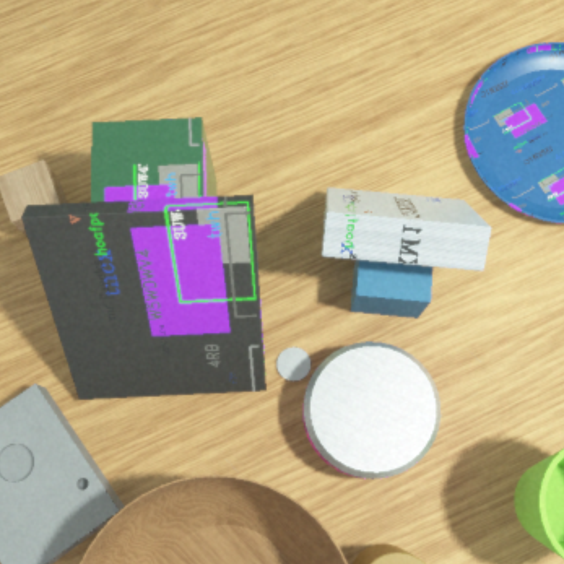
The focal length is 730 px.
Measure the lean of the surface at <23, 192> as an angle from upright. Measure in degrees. 90°
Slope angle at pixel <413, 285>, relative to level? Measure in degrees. 0°
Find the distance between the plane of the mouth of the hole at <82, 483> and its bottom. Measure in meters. 0.009 meters
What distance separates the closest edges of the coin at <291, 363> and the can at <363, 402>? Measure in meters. 0.005 meters
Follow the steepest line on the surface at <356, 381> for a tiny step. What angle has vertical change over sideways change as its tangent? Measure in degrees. 0°
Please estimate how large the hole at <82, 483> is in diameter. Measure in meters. 0.007 meters
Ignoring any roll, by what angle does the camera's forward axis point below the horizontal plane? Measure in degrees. 74°
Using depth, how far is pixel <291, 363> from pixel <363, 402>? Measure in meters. 0.062 meters
